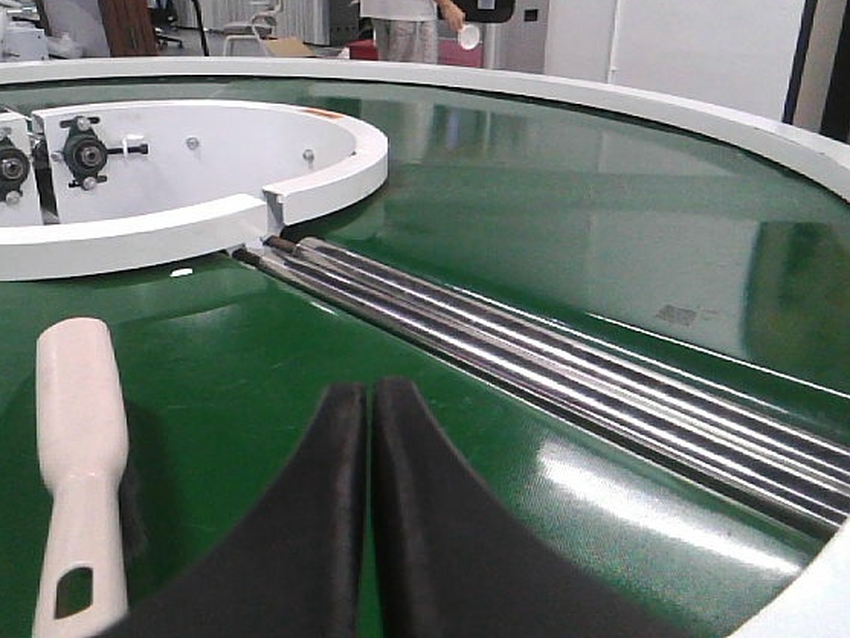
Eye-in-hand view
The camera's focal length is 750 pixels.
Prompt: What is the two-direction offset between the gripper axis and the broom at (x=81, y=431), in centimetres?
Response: left 12.0, then down 12.1

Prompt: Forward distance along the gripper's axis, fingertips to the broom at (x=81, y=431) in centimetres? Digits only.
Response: 17.5

